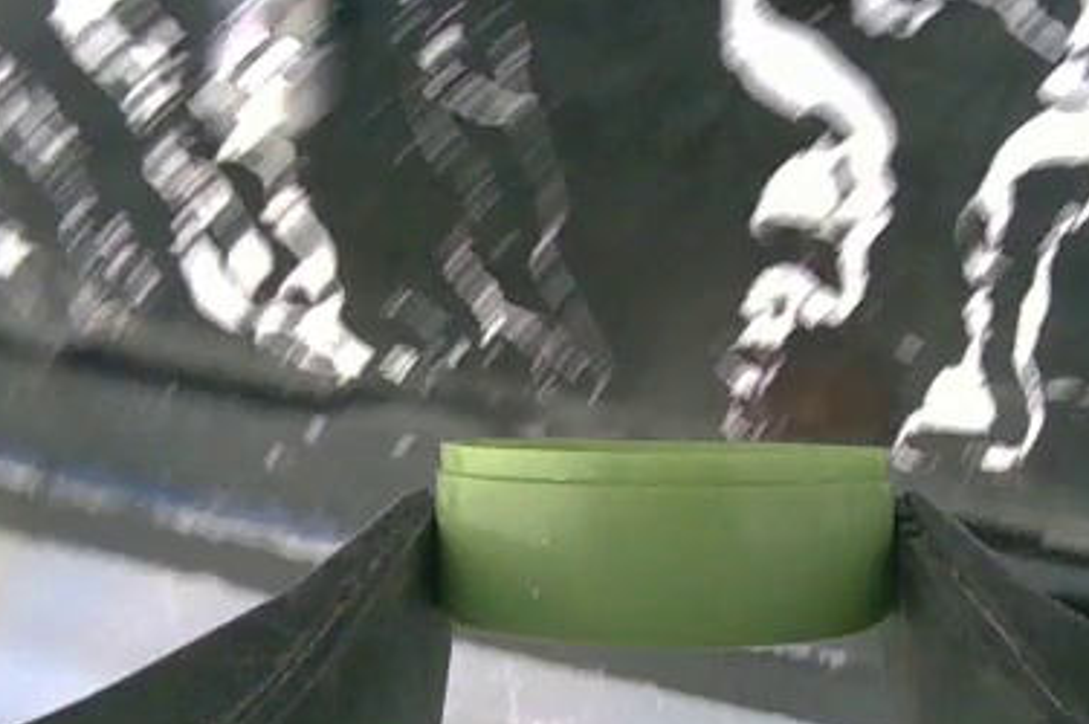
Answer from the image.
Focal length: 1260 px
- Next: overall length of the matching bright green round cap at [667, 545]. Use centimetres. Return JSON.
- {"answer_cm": 4.5}
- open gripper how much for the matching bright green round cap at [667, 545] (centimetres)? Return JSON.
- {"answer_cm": 1.9}
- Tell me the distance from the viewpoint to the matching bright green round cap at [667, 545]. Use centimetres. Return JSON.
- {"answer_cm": 11.5}
